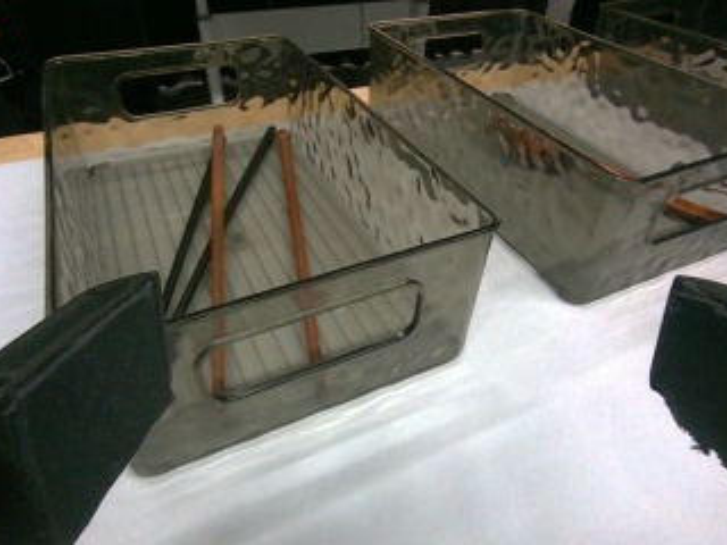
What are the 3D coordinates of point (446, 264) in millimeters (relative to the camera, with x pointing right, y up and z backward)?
(31, 3, -183)

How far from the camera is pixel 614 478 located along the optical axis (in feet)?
0.630

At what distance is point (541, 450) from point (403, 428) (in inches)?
2.24

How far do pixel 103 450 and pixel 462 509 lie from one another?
0.149 meters

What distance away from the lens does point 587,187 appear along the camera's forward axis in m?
0.229

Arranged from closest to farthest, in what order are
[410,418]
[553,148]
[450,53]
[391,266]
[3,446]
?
[3,446], [391,266], [410,418], [553,148], [450,53]

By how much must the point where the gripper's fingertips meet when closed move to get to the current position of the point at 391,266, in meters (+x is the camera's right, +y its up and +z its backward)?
(0.000, 0.010, -0.056)

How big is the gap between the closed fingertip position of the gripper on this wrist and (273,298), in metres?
0.054

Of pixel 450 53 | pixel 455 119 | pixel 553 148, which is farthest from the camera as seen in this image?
pixel 450 53

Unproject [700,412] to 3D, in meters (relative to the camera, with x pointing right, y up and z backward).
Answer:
(0.053, -0.022, -0.077)

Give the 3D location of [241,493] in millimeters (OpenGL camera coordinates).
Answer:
(-45, -83, -183)

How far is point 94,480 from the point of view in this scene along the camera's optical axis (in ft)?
0.215

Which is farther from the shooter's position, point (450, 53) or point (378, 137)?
point (450, 53)

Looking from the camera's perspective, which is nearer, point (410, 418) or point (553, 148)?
point (410, 418)

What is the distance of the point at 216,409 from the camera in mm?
177

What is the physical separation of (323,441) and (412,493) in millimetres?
40

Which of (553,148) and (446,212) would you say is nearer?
(446,212)

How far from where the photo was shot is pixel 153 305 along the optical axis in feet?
0.261

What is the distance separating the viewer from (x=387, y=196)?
0.269 metres

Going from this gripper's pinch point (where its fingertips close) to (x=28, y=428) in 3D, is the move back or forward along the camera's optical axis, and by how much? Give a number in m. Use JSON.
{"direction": "back", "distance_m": 0.059}

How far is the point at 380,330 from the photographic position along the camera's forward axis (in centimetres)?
24.4

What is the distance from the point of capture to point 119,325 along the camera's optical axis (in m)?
0.071

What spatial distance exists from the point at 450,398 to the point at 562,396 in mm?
50

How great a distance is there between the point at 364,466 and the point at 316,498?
0.022m

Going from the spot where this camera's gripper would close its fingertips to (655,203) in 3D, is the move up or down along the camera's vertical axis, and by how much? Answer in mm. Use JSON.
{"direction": "up", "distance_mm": 40}

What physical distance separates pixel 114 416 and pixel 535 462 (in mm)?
173

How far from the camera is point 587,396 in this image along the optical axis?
220mm
